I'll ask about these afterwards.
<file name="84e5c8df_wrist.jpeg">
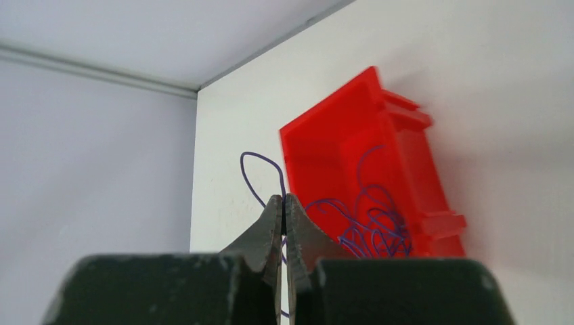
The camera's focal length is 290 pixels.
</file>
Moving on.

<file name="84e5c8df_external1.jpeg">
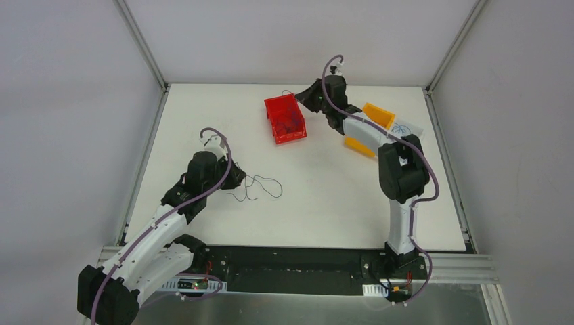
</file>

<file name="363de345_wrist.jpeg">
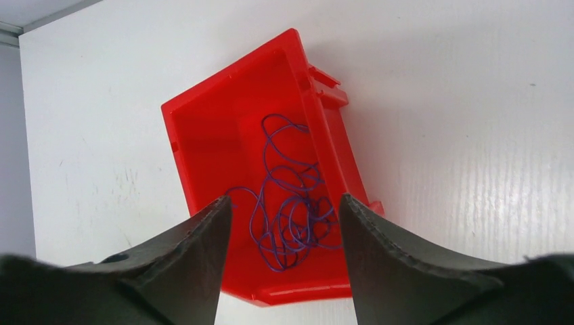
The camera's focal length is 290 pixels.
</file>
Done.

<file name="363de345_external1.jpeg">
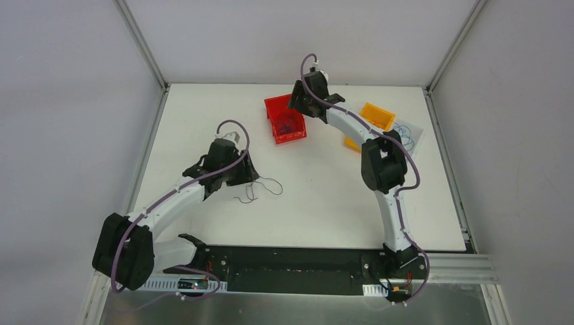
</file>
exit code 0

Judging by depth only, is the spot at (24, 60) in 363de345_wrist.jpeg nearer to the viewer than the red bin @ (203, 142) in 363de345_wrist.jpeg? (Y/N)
N

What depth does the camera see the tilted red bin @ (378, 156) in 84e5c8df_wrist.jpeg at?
29.5 centimetres

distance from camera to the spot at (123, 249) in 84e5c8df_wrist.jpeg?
63.0 centimetres

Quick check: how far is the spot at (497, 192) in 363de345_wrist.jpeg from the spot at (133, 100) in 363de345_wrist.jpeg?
37.8 centimetres

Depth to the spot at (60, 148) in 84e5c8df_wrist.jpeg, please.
56.4 centimetres

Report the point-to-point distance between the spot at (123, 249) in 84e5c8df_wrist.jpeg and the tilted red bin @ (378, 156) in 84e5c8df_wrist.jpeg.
59.0 centimetres

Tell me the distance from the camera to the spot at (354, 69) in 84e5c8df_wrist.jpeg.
33.3 centimetres

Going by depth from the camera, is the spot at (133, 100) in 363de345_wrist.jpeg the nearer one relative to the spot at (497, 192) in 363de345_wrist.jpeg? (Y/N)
N

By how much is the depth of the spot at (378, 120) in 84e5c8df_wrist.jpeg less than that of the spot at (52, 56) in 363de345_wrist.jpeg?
22.5 centimetres

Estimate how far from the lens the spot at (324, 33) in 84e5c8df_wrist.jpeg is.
37.6 centimetres

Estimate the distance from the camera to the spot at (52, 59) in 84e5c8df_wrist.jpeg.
54.4 centimetres

